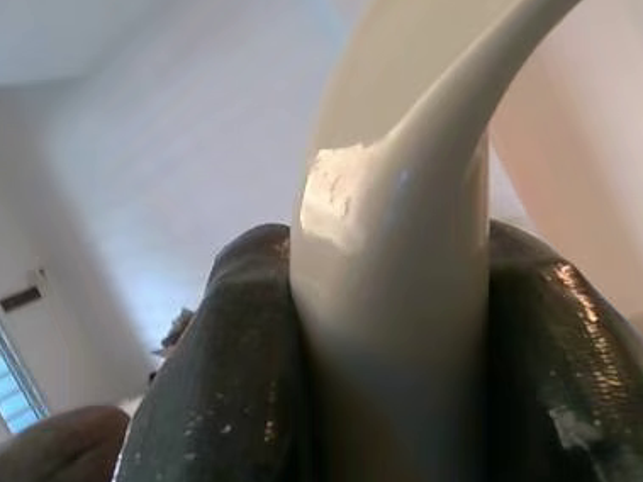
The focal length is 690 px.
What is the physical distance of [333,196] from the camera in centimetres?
6.5

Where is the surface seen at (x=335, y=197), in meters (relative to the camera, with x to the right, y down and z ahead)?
(0.001, -0.004, 0.065)

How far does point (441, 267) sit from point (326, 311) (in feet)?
0.039

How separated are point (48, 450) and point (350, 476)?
0.824m

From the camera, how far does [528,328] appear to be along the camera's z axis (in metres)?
0.065

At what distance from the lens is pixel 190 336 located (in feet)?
0.222

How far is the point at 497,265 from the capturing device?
0.237ft

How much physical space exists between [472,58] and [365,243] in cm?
1.8

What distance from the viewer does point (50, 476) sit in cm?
78.6

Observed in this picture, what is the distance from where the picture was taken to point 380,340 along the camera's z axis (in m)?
0.065

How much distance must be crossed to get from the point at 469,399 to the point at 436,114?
0.095 ft

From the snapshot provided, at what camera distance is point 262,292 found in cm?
7.0

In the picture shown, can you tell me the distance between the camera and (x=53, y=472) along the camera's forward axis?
0.787 metres

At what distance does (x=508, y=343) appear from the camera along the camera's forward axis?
0.218 ft

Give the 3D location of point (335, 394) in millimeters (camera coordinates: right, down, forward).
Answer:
(1, 15, 68)

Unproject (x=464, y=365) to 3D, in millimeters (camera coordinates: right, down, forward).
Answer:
(14, 12, 67)
